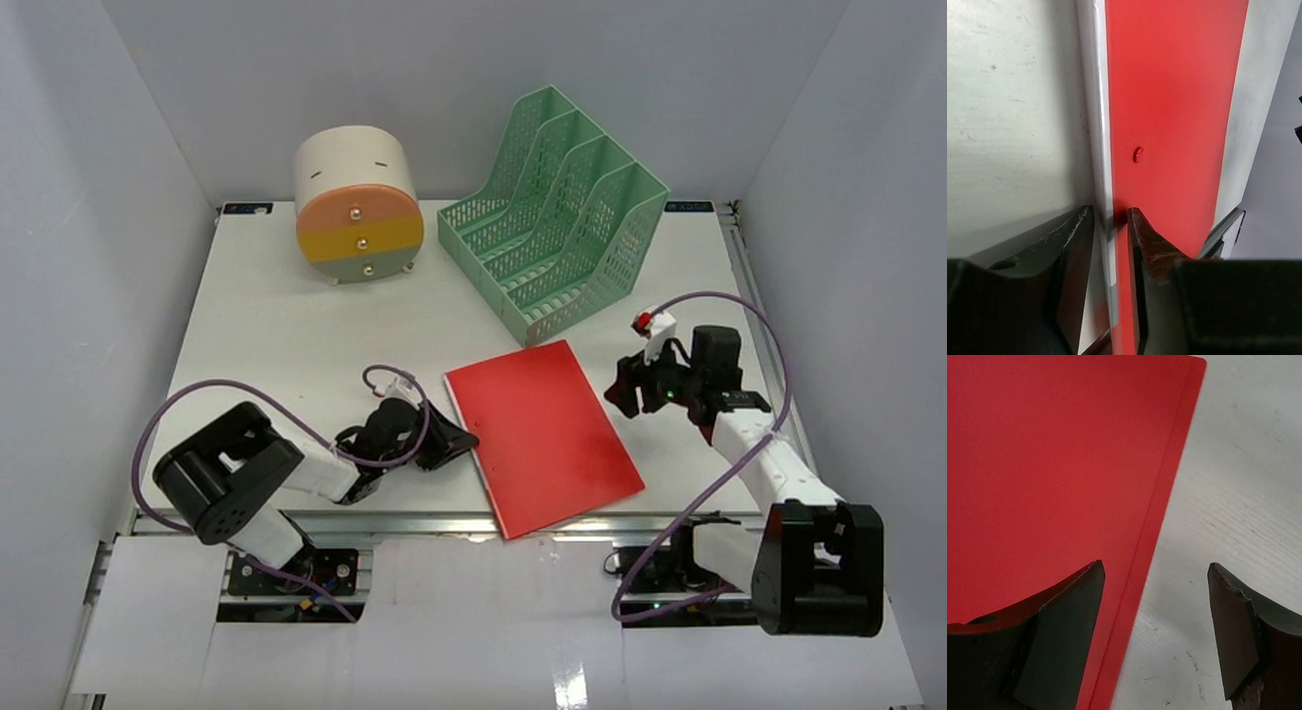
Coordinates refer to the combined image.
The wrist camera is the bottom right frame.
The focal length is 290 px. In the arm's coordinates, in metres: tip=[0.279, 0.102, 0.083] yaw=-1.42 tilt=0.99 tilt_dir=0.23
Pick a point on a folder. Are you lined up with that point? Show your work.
Folder: at (1042, 466)
Where the gripper would land if lowered vertically: (1170, 568)
Error right in the image: about -0.100 m
Error up in the image: about 0.079 m
Image right, in the arm's axes = (cos(yaw), sin(yaw)) = (cos(-1.42), sin(-1.42)) = (0.150, -0.989)
Image up, in the arm's axes = (-sin(yaw), cos(yaw)) = (0.989, 0.150)
Move = error right * image right + error up * image up = -0.100 * (0.150, -0.989) + 0.079 * (0.989, 0.150) = (0.063, 0.111) m
Target = tip + move = (0.279, 0.102) + (0.063, 0.111) = (0.342, 0.213) m
Distance to move = sqrt(0.063^2 + 0.111^2) = 0.128 m
Lined up (within 0.02 m)? 0.128 >= 0.02, so no
